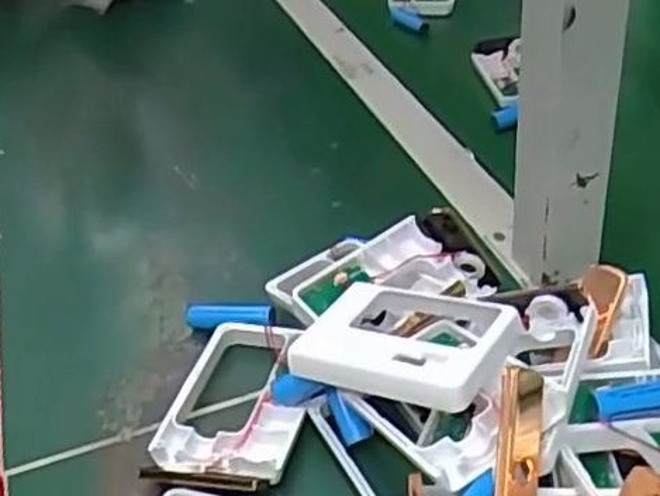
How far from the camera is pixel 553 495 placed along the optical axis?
352mm

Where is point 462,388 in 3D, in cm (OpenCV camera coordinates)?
(5.5, 5.9, 35.9)

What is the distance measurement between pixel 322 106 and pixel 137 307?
10.92 inches

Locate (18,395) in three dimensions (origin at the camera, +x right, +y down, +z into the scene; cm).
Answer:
(-16.6, 7.9, 46.9)

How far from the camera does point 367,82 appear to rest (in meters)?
0.734

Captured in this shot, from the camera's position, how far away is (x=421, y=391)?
36.7 cm

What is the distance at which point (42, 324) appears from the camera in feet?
1.745

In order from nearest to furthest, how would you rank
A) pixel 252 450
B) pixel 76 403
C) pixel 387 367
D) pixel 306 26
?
pixel 387 367, pixel 252 450, pixel 76 403, pixel 306 26

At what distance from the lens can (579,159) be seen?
45.1cm

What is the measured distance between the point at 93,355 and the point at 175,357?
0.050m

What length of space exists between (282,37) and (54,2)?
0.948 ft

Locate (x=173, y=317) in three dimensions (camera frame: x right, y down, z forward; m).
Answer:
(-0.092, 0.041, 0.512)

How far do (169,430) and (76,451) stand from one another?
5.2cm

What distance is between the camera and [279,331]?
0.474 metres

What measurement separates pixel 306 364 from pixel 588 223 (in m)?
0.188

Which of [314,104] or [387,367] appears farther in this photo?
[314,104]

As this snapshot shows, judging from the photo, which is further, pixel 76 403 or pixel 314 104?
pixel 314 104

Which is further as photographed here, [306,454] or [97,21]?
[97,21]

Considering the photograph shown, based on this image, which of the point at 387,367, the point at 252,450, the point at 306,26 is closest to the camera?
the point at 387,367

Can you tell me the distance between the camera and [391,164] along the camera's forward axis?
636 millimetres

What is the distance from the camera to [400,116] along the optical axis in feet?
2.298

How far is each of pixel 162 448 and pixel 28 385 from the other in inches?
4.10

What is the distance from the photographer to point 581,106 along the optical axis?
17.15 inches
